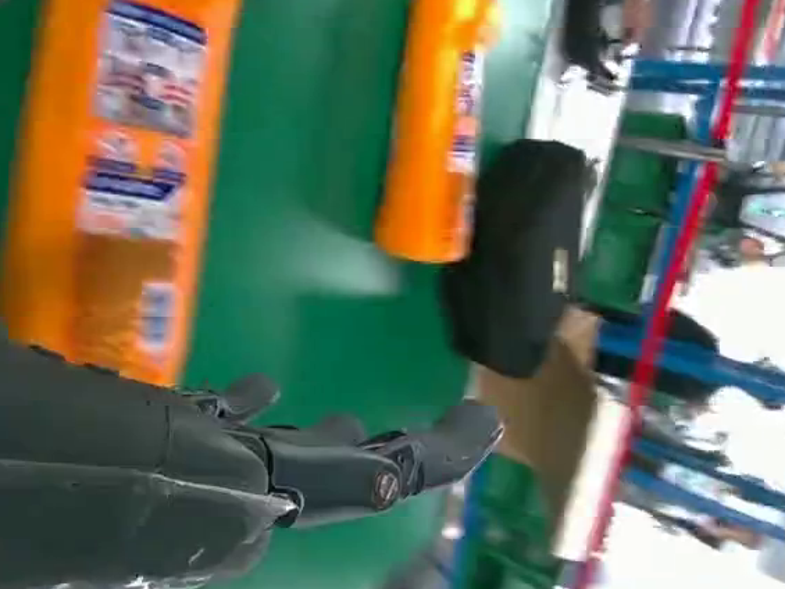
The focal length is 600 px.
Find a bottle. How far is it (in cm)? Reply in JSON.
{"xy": [428, 203], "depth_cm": 51.9}
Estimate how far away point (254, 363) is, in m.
0.481
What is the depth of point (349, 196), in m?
0.525
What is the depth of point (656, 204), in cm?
250.4
